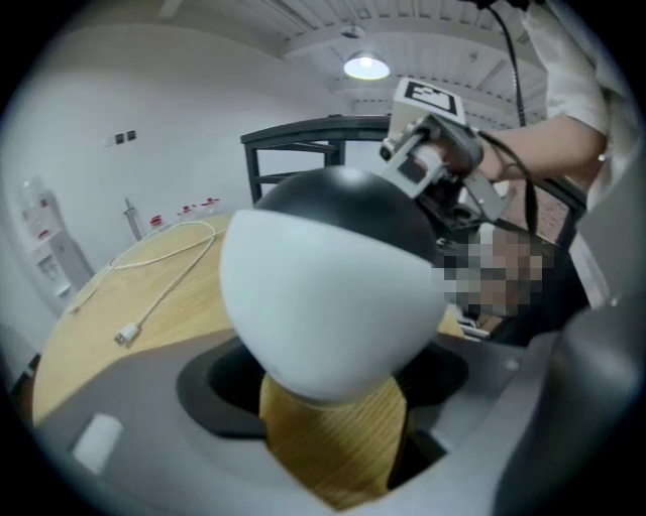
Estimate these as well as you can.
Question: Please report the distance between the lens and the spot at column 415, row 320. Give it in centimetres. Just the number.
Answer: 7.6

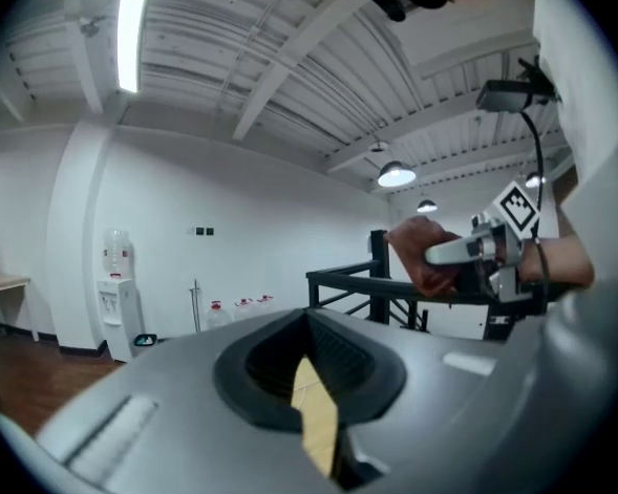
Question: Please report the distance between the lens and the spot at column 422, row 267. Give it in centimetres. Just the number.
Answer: 22.9

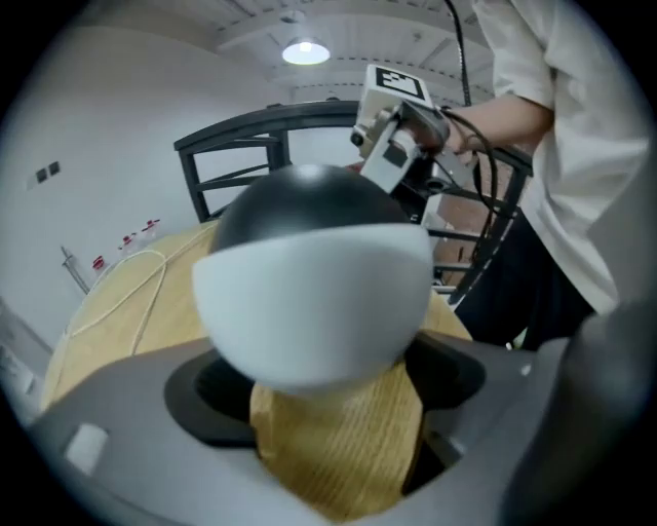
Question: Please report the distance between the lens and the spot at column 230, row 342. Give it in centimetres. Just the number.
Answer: 8.1

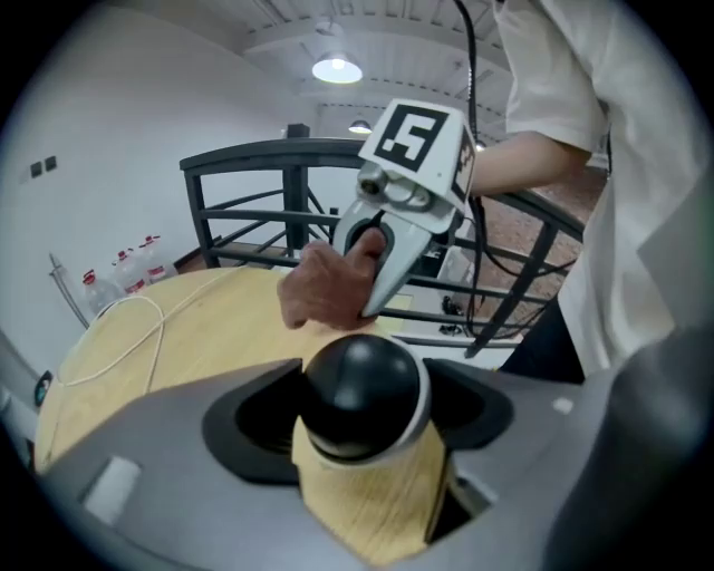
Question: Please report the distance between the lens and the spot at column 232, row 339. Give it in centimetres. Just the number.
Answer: 17.8

